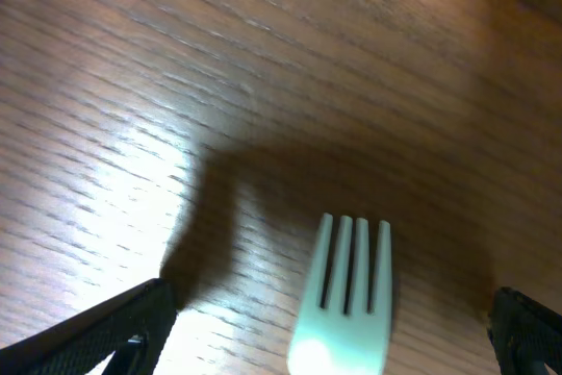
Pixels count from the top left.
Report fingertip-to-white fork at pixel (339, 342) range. 0.4 inches
